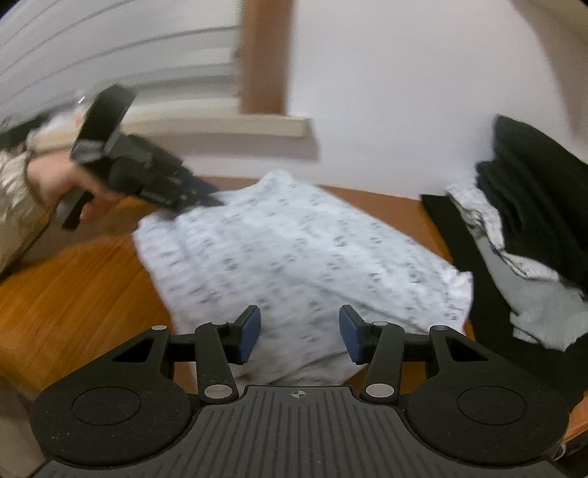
The Euclidean distance from the surface at x=468, y=246 to the surface at x=349, y=92 measures 290 millimetres.
The surface at x=443, y=387 sits 52 millimetres from the camera.
The photo places the surface at x=194, y=80 at a depth of 445 millimetres.
Ranking the surface at x=468, y=246 and the surface at x=349, y=92 by depth, the farther comes out as the surface at x=349, y=92.
As for the surface at x=355, y=170 and the surface at x=276, y=77, the farther away is the surface at x=355, y=170.
The scene depth at the surface at x=507, y=80 is 314 millimetres.
